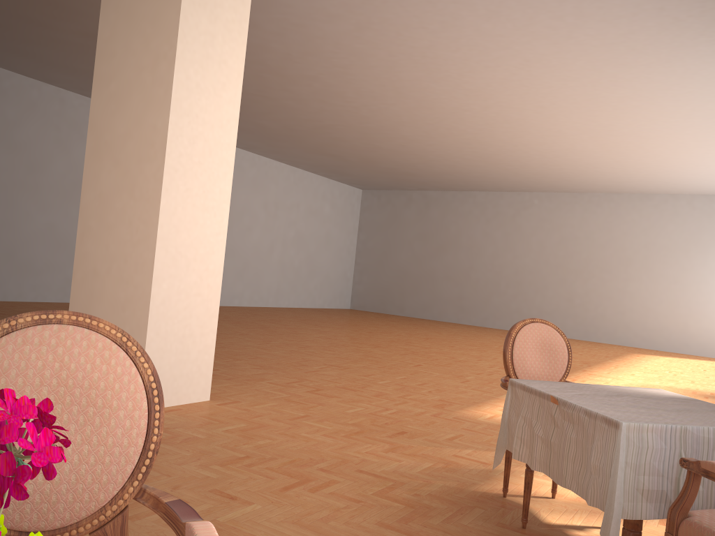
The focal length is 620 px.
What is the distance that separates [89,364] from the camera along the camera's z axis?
1.11m

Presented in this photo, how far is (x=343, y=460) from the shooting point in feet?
11.6

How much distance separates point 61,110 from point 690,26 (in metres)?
10.4

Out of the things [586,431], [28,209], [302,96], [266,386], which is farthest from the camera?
[28,209]

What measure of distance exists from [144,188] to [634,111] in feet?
25.9

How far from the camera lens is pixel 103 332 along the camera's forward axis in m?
1.16

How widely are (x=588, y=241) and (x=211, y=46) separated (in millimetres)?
14335

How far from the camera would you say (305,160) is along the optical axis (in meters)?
16.3

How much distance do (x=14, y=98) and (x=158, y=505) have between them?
1174 centimetres

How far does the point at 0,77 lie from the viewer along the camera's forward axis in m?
10.6

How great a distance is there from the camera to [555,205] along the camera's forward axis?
1730cm

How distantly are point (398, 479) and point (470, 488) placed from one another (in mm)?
381

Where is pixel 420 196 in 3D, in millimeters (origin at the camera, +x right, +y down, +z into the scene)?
(1992, -2494, 19522)

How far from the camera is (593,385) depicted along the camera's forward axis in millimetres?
2763

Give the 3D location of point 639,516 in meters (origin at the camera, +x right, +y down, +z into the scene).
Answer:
(0.90, 0.77, 1.97)

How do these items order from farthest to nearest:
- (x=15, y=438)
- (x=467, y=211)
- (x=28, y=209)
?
1. (x=467, y=211)
2. (x=28, y=209)
3. (x=15, y=438)

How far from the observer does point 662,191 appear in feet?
51.1

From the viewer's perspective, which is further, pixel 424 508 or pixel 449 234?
pixel 449 234

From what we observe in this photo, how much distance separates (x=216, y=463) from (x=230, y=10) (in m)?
3.23

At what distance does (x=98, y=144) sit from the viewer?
4585 millimetres

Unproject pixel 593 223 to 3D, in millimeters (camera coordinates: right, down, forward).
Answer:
(6367, -1402, 16728)

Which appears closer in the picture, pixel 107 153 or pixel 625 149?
pixel 107 153

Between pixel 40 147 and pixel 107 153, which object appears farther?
pixel 40 147
